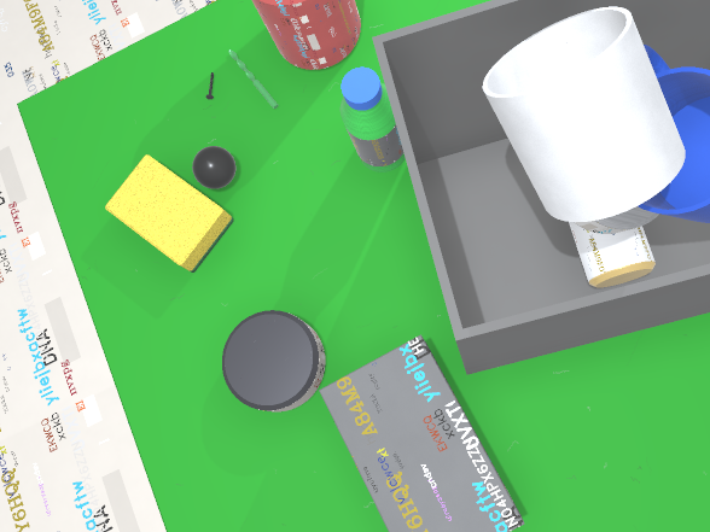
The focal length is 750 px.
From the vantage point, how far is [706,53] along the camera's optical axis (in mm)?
599

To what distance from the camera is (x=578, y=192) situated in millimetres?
427

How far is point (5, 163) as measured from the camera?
1681 mm

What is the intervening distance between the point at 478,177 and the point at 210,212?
0.793 ft

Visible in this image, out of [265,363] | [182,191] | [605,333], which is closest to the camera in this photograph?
[605,333]

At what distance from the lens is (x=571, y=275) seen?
63.3 cm

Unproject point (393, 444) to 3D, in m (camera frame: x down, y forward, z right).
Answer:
(0.136, 0.568, 0.029)

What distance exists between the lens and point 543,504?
598mm

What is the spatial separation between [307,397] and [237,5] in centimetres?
40.1

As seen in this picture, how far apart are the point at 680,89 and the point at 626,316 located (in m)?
0.16

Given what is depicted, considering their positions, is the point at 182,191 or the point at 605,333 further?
the point at 182,191

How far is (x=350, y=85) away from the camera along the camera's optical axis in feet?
1.87

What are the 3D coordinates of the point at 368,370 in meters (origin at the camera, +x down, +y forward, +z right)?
(0.082, 0.584, 0.011)

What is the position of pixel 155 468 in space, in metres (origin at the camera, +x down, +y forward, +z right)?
(0.179, 0.660, -0.176)

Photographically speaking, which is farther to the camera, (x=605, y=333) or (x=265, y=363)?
(x=265, y=363)

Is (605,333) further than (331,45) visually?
No

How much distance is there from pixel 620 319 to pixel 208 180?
14.82 inches

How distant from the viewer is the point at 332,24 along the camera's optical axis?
2.156ft

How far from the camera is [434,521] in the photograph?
55.0 centimetres

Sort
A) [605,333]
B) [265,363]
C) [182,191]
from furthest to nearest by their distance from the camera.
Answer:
[182,191]
[265,363]
[605,333]

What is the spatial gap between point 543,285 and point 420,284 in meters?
0.10

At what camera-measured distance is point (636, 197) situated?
0.42 m

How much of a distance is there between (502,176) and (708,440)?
27.3 centimetres
